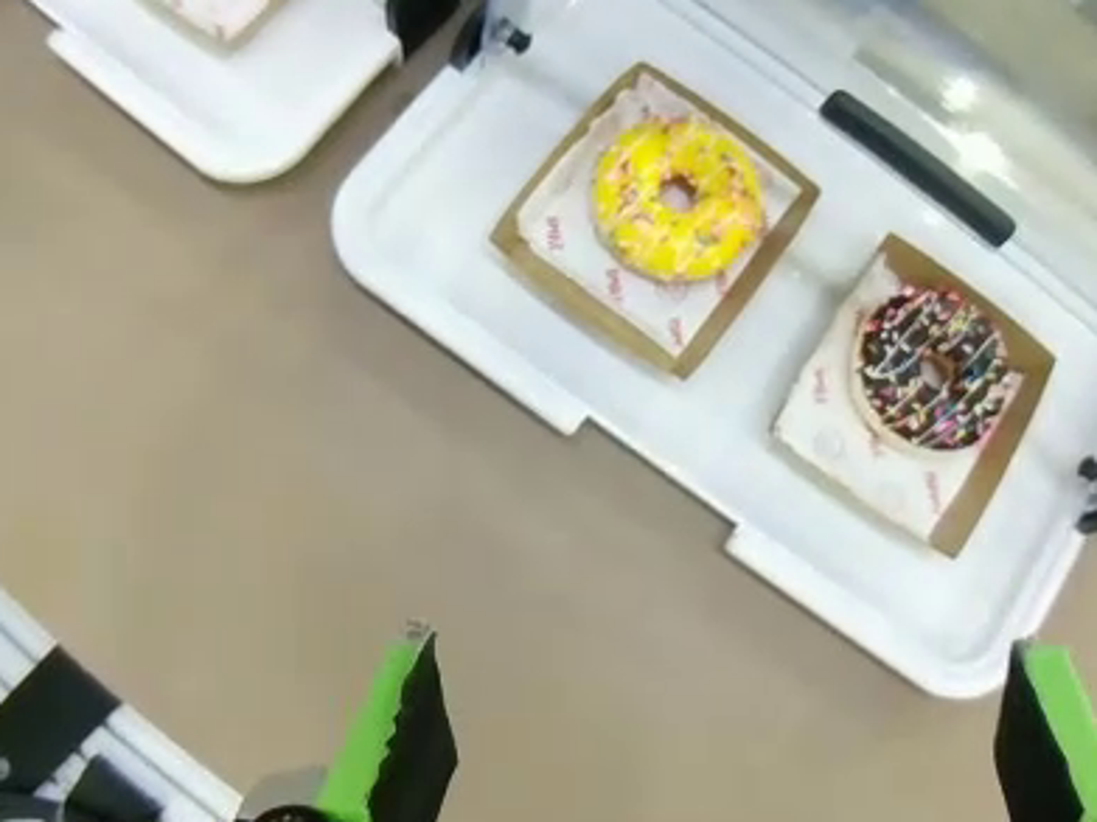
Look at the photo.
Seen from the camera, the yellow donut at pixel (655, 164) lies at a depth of 54.5 cm.
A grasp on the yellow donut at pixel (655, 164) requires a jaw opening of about 9.3 cm.
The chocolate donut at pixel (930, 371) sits 56.7 cm from the camera.
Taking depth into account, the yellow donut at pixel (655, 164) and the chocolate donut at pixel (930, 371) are 19.3 cm apart.
